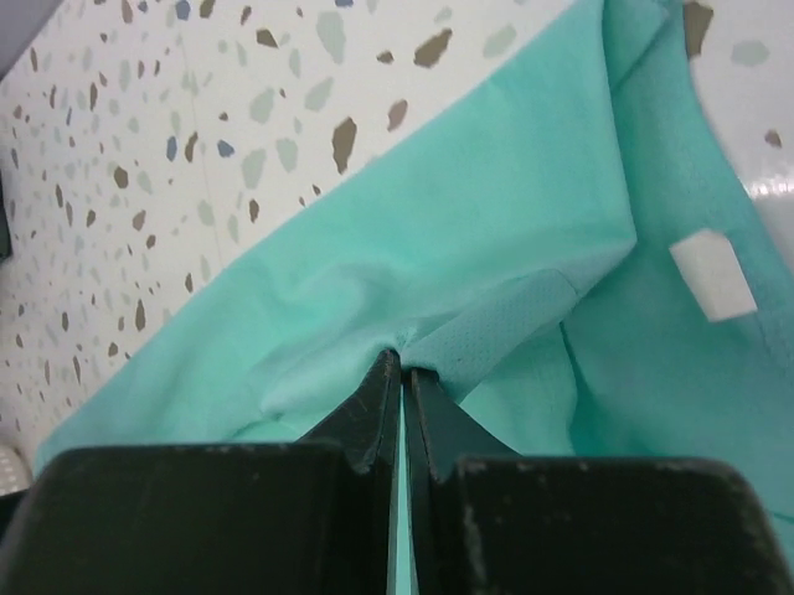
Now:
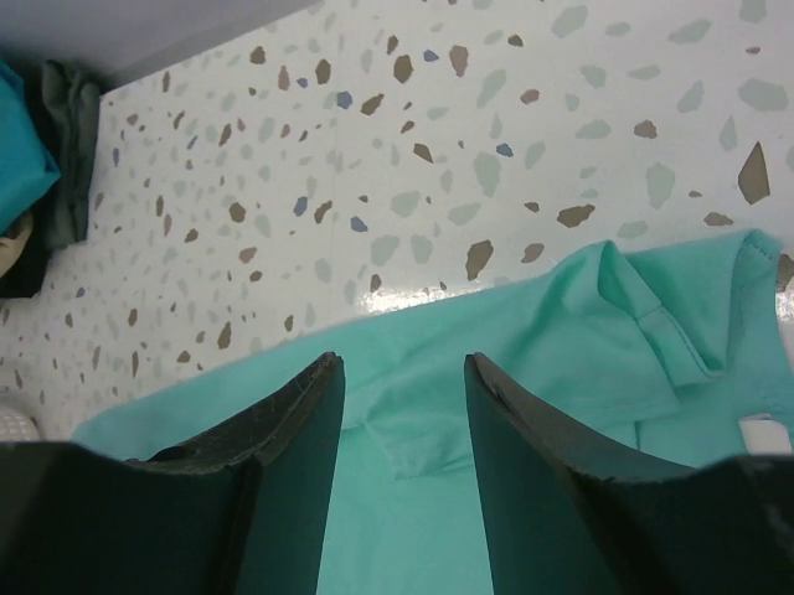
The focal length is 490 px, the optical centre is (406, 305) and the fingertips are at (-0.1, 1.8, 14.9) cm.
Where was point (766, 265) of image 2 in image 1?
[658, 12]
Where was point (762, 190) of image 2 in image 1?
out of view
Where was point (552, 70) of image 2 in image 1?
out of view
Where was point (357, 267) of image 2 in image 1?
[234, 197]
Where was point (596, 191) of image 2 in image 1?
[449, 8]
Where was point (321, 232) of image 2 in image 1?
[195, 170]
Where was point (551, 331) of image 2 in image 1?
[429, 196]
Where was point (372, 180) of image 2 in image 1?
[227, 91]
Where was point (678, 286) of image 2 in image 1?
[550, 87]
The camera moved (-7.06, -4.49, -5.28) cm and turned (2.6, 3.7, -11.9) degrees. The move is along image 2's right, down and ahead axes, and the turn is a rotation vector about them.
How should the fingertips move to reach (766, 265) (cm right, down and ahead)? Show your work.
Same point in image 1: (658, 12)
Lens distortion: small
Corrected for the turn = (658, 12) rotated by (-2.6, -3.7, 11.9) degrees = (663, 102)
Disparity in y = 102 - 265 = -163 px
Pixels from centre = 102 - 305 = -203 px
Depth = (focal length * move down - pixels from centre * move ahead) / disparity = (490 * (-4.49) - (-203) * (-5.28)) / (-163) = (-2200.1 - 1071.84) / (-163) = -3271.94 / (-163) = 20.1 cm
Right of the camera: about 15.0 cm
Down from the camera: about -1.6 cm
From the fingertips = (right, down, depth) - fingertips = (15.0, -1.6, 20.1) - (-0.1, 1.8, 14.9) = (15.1, -3.4, 5.2) cm
Would closing now pinch that exact spot? no
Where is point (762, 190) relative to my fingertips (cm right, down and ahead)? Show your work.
Same point in image 1: out of view, so can't triangulate
Depth: about 21.3 cm
Right of the camera: about 15.7 cm
Down from the camera: about -5.1 cm
From the fingertips = (right, down, depth) - fingertips = (15.7, -5.1, 21.3) - (-0.1, 1.8, 14.9) = (15.8, -6.9, 6.4) cm
Would closing now pinch that exact spot? no
